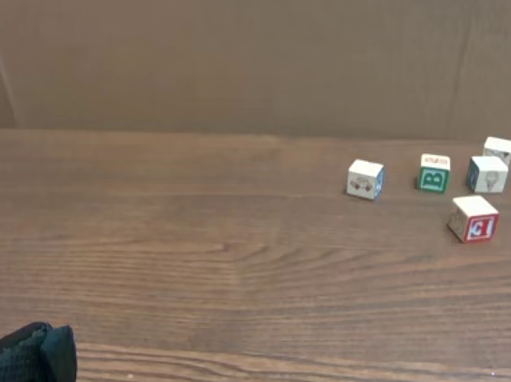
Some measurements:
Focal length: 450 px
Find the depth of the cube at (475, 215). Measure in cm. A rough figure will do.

approx. 39 centimetres

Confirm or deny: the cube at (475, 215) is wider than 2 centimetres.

yes

